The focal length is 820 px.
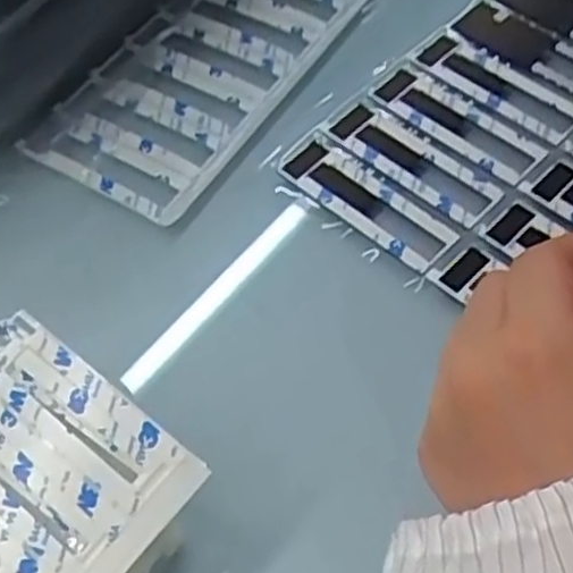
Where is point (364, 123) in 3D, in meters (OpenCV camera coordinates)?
(0.037, -0.078, 0.403)

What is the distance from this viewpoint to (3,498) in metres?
0.266

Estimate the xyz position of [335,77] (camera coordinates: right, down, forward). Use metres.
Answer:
(0.025, -0.111, 0.449)

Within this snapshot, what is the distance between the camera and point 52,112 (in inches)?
16.01

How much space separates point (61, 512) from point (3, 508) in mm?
20

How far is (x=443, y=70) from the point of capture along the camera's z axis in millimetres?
421

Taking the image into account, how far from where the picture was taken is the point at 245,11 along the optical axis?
1.471 ft

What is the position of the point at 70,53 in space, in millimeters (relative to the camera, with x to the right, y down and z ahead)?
(-107, -115, 406)

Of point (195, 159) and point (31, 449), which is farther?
point (195, 159)

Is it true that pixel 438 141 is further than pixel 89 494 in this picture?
Yes

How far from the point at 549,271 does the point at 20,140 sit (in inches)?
10.27

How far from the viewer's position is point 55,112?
407 millimetres

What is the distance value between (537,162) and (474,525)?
0.696 ft

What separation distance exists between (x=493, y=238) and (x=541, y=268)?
0.367 feet

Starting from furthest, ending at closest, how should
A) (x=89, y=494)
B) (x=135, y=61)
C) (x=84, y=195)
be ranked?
(x=135, y=61) > (x=84, y=195) > (x=89, y=494)

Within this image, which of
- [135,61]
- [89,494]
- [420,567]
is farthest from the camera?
[135,61]

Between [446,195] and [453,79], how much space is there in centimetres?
7.4

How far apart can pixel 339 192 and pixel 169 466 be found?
6.52 inches

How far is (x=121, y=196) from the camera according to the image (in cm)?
37.9

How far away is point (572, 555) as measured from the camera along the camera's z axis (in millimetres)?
202

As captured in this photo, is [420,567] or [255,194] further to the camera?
[255,194]

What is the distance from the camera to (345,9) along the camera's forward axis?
1.464ft

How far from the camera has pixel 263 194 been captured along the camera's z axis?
39.4cm
